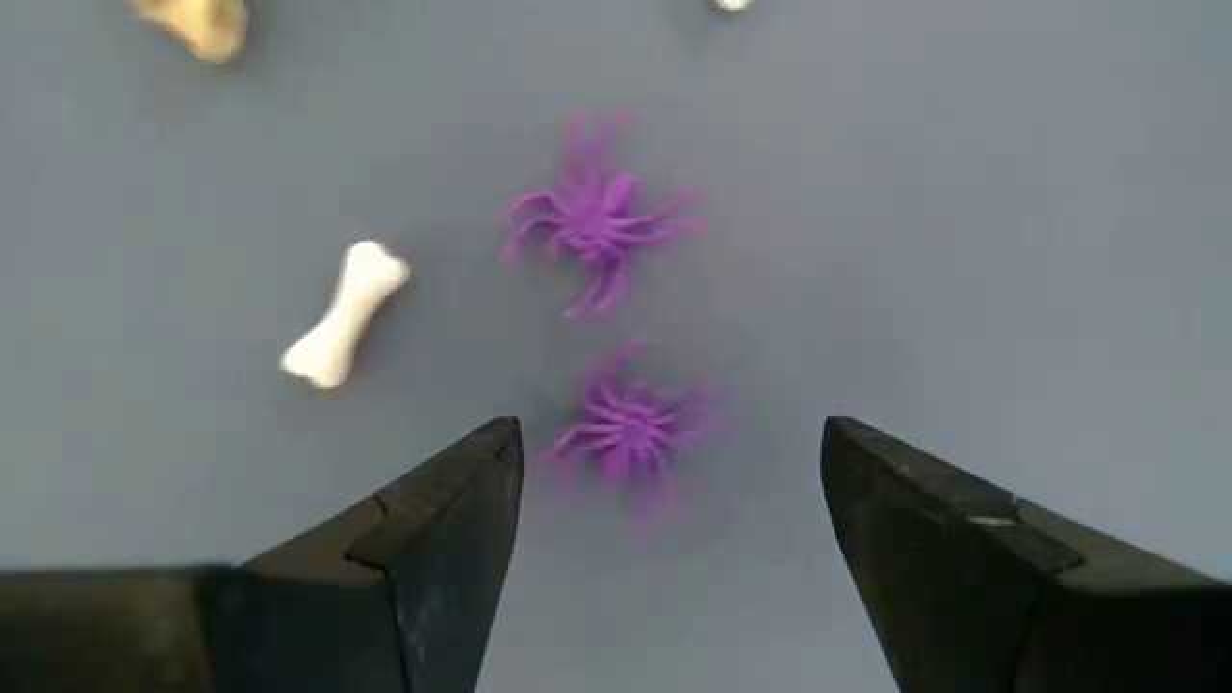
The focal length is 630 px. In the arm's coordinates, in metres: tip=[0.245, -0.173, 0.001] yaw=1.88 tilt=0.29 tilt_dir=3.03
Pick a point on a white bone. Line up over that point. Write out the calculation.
White bone: pixel (343, 312)
Spot straight below the gripper: (662, 438)
Offset right in the image ≈ -0.055 m
Offset up in the image ≈ 0.024 m
Image right, in the arm's axes = (cos(yaw), sin(yaw)) = (cos(1.88), sin(1.88)) = (-0.304, 0.953)
Image up, in the arm's axes = (-sin(yaw), cos(yaw)) = (-0.953, -0.304)
Move = offset right × image right + offset up × image up = -0.055 × (-0.304, 0.953) + 0.024 × (-0.953, -0.304) = (-0.006, -0.060) m
Target = tip + move = (0.245, -0.173) + (-0.006, -0.060) = (0.239, -0.233) m
Distance to move = √((-0.006)² + (-0.060)²) = 0.060 m
Lined up before the move (within 0.02 m)? 0.060 ≥ 0.02, so no
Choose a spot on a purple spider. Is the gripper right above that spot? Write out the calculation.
Purple spider: pixel (626, 428)
Spot straight below the gripper: (662, 438)
Offset right in the image ≈ -0.007 m
Offset up in the image ≈ 0.002 m
Image right, in the arm's axes = (cos(yaw), sin(yaw)) = (cos(1.88), sin(1.88)) = (-0.304, 0.953)
Image up, in the arm's axes = (-sin(yaw), cos(yaw)) = (-0.953, -0.304)
Move = offset right × image right + offset up × image up = -0.007 × (-0.304, 0.953) + 0.002 × (-0.953, -0.304) = (0.000, -0.007) m
Target = tip + move = (0.245, -0.173) + (0.000, -0.007) = (0.245, -0.180) m
Distance to move = √(0.000² + (-0.007)²) = 0.007 m
Lined up (within 0.02 m)? 0.007 < 0.02, so yes
